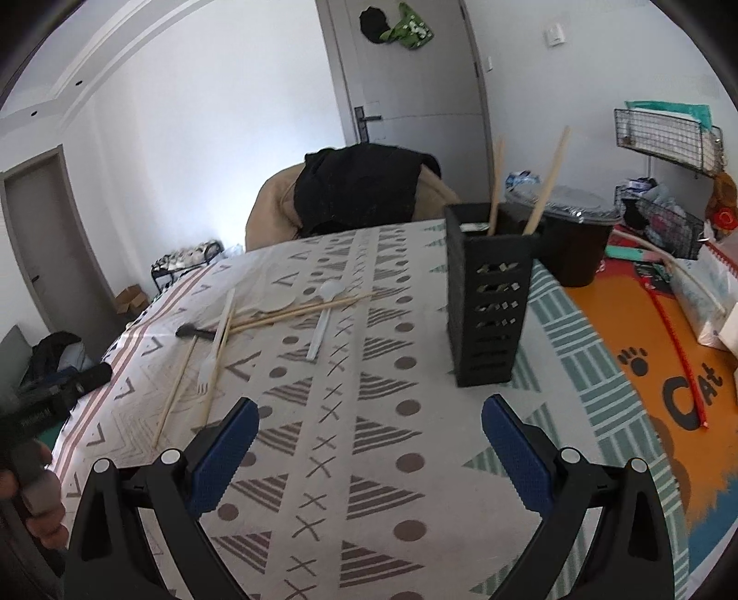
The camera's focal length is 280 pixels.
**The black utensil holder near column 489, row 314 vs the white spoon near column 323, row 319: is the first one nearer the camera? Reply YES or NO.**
YES

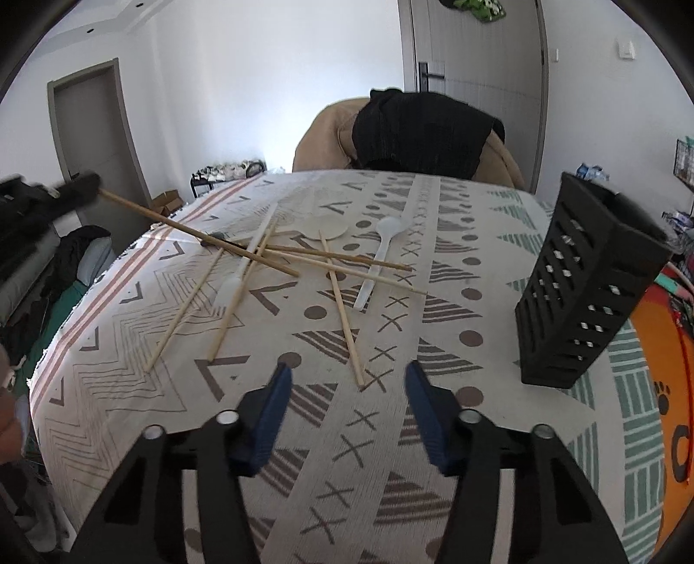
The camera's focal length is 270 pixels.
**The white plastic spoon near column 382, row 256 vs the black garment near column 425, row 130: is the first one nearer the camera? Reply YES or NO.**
YES

